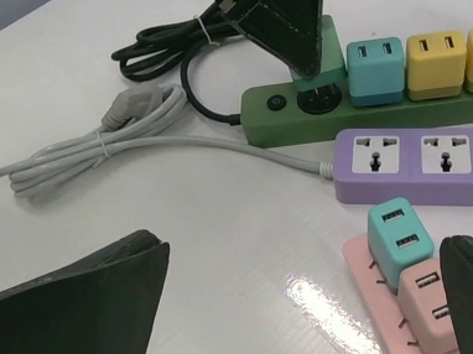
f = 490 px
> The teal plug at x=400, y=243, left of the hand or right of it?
right
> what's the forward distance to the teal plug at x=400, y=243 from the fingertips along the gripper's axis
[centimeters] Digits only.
6.5
